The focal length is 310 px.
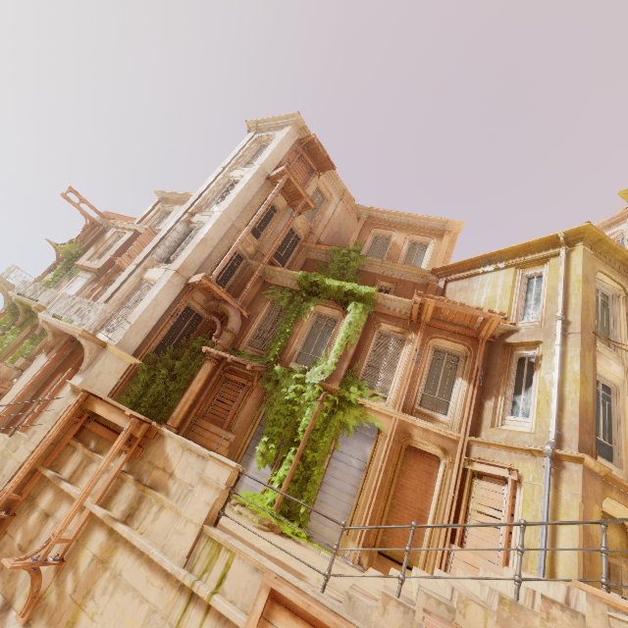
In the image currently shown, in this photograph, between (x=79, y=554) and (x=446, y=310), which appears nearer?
(x=79, y=554)

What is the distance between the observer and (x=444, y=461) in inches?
405

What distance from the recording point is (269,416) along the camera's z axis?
453 inches

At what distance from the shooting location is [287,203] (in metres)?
18.4

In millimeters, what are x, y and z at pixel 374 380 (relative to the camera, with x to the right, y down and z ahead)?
(2359, 2589, 12273)

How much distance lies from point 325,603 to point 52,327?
1362cm

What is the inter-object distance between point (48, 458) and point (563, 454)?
12.3 meters

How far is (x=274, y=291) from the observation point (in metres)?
15.0

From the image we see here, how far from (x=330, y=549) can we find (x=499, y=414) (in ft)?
22.7

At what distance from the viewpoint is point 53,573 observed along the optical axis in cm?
564

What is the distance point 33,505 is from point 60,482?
0.72m

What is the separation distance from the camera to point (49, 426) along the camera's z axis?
278 inches

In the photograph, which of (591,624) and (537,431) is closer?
(591,624)

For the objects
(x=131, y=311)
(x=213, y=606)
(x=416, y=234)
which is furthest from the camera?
(x=416, y=234)

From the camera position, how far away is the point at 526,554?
7660mm

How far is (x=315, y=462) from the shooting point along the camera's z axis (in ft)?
34.7

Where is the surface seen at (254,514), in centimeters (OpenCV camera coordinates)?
(-163, 550, 860)

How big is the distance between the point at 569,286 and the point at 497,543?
8.58m

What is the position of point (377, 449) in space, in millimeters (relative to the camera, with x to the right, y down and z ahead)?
(2157, 4632, 10703)

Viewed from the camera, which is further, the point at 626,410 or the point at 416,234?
the point at 416,234

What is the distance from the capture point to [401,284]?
17.1 meters

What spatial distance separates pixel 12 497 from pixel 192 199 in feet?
47.6

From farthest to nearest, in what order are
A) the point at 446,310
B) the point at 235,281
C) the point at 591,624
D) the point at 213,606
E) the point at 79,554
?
the point at 235,281
the point at 446,310
the point at 79,554
the point at 213,606
the point at 591,624
